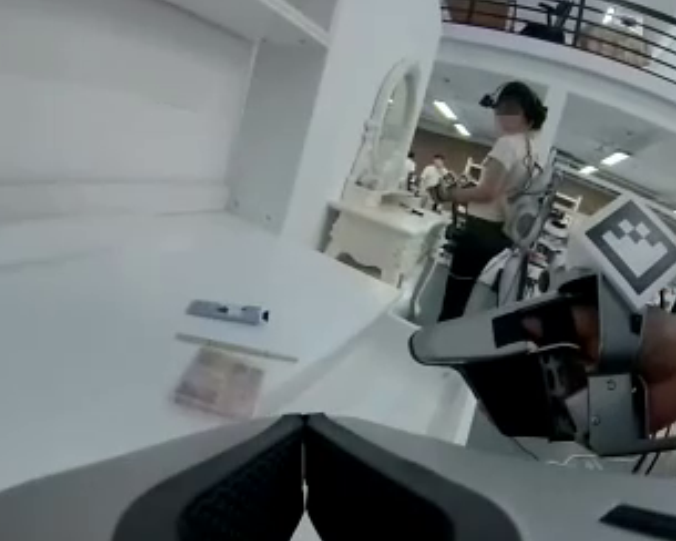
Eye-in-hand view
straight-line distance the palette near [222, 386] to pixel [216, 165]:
29 inches
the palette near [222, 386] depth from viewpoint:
13 inches
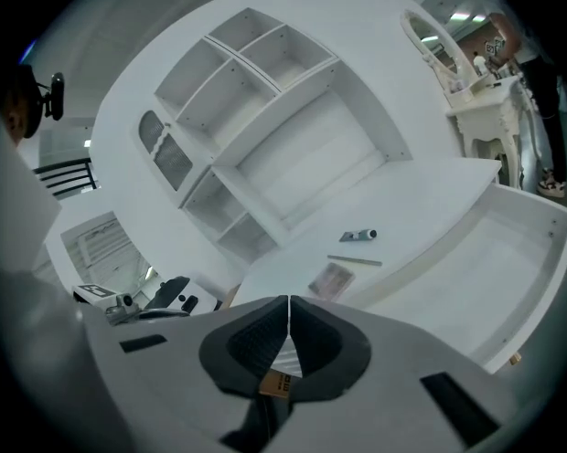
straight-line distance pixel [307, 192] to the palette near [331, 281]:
23 inches
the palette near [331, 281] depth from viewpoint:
11 inches
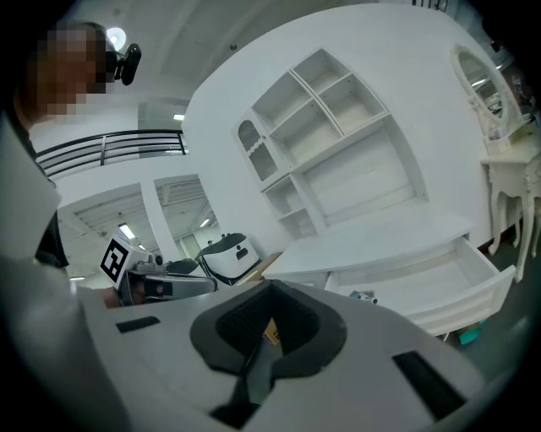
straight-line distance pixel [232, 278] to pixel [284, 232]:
27 inches
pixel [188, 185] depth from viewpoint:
98 inches
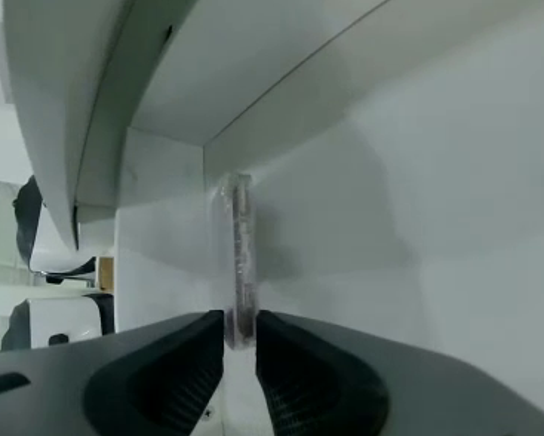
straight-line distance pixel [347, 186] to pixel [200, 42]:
5 inches
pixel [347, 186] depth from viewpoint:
4 inches
